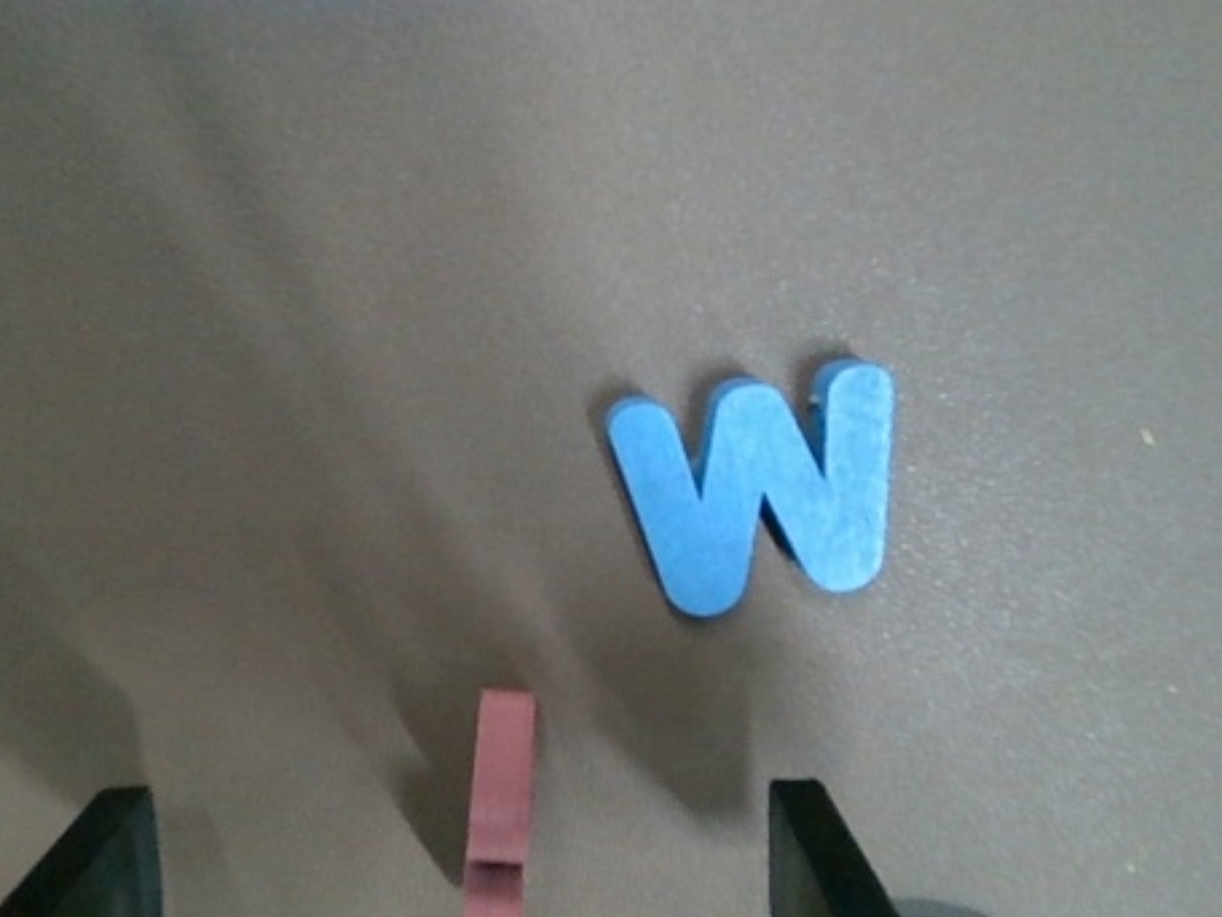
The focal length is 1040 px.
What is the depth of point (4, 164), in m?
0.142
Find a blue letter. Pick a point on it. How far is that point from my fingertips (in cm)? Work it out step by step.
Where the fingertips would meet: pixel (465, 797), depth ≈ 16.4 cm
Blue letter: pixel (816, 483), depth ≈ 14.4 cm
Forward = object depth − fingertip depth = 14.4 − 16.4 = -2.0 cm
Right of the fingertips ≈ 5.0 cm
Down from the fingertips ≈ -5.1 cm
Straight-line distance = √(forward² + right² + down²) = √((-2.0)² + 5.0² + (-5.1)²) = 7.4 cm
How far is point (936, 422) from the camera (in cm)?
15.0
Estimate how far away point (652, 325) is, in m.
0.147
